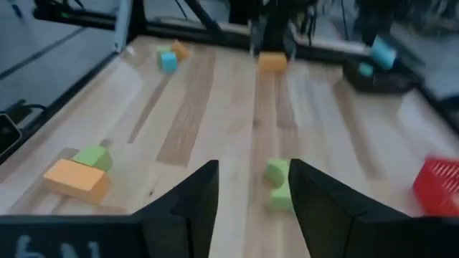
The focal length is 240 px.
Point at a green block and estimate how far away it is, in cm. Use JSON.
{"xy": [93, 156], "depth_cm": 28.8}
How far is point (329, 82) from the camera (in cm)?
55.2
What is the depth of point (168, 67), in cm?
50.0
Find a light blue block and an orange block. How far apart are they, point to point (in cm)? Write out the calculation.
Light blue block: pixel (169, 64), depth ≈ 49.7 cm
Orange block: pixel (77, 180), depth ≈ 26.2 cm
Difference across the image ≈ 20.1 cm
Depth difference = 49.7 − 26.2 = 23.5 cm
Total distance = √(difference across the image² + depth difference²) = √(20.1² + 23.5²) = 30.9 cm
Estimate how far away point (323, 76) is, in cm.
56.9
